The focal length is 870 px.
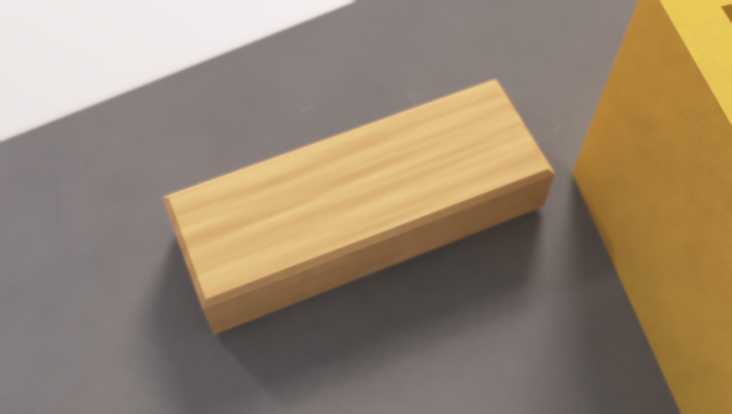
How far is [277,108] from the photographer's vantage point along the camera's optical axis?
0.25 metres

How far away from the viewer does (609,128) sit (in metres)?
0.21

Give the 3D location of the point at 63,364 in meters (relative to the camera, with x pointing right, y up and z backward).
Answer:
(-0.075, -0.039, -0.214)

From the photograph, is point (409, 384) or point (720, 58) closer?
point (720, 58)

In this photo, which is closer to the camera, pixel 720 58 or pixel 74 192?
pixel 720 58

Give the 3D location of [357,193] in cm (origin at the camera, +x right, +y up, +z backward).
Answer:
(-0.2, 0.3, -21.5)

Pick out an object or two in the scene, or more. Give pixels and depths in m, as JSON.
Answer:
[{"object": "block", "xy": [356, 203], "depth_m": 0.214}]

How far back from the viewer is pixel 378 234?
0.21 meters

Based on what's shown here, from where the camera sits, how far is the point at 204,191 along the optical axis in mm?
216

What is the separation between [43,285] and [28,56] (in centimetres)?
91.3

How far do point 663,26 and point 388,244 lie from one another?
0.08m

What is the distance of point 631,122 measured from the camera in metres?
0.20

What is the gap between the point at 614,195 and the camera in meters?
0.22

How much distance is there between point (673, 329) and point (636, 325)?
1.8 centimetres

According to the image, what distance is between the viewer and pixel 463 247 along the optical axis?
9.03 inches

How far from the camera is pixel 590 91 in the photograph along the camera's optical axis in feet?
0.83

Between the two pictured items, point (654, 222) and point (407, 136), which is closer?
point (654, 222)

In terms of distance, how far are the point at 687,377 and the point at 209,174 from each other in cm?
13.3
